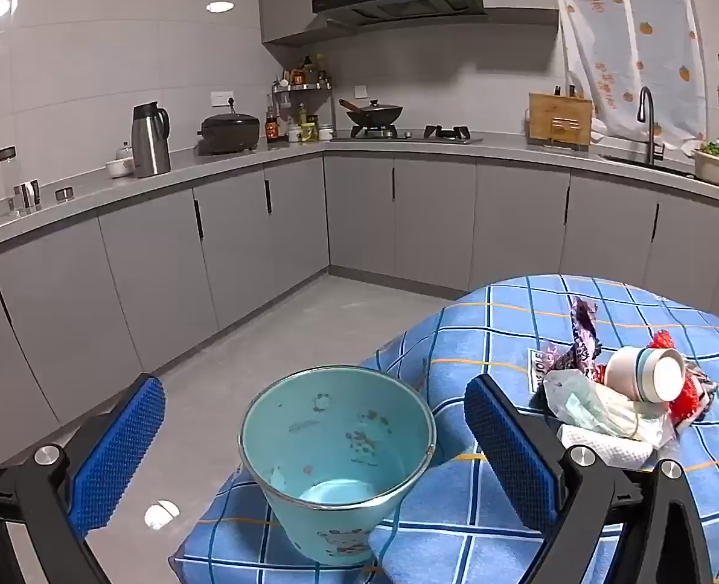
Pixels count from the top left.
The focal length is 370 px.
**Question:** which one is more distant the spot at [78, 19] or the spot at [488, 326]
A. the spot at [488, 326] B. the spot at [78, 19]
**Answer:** B. the spot at [78, 19]

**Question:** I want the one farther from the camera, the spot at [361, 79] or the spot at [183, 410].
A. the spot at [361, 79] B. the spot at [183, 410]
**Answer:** A. the spot at [361, 79]

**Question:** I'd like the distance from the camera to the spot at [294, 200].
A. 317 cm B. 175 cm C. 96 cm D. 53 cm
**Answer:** B. 175 cm

